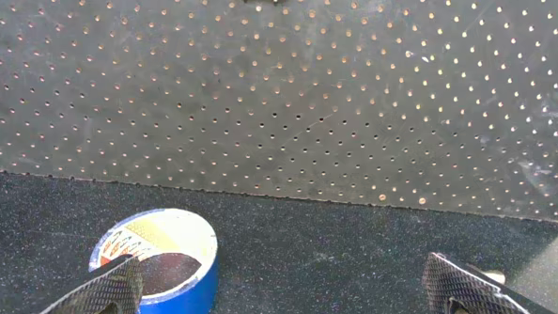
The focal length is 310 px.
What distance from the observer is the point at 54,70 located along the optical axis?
32.5cm

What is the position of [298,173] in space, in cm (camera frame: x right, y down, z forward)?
(2.3, 2.0, 36.7)

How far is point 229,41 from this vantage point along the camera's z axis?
0.308 m

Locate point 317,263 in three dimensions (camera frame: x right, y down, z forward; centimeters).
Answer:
(3.8, 10.4, 29.6)

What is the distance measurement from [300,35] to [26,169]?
358 mm

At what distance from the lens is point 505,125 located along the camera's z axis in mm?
338

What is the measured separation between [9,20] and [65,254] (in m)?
0.234

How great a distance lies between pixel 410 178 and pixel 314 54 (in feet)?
0.609

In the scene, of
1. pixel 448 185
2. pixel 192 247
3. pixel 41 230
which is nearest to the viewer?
pixel 192 247

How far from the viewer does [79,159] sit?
1.202 ft

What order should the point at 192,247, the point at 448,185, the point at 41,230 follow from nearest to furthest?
the point at 192,247 → the point at 41,230 → the point at 448,185

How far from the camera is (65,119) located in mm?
347

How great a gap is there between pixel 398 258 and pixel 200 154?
0.245m

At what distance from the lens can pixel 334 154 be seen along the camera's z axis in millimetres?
355

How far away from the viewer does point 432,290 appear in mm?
92

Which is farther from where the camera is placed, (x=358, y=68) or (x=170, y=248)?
(x=358, y=68)

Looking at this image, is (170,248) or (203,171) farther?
(203,171)

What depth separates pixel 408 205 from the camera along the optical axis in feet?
1.247

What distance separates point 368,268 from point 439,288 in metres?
0.224

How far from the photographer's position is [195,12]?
11.77 inches

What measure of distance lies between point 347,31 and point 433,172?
19.4cm

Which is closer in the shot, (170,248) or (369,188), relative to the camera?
(170,248)

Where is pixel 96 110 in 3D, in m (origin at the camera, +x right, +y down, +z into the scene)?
(-0.201, -0.051, 0.342)
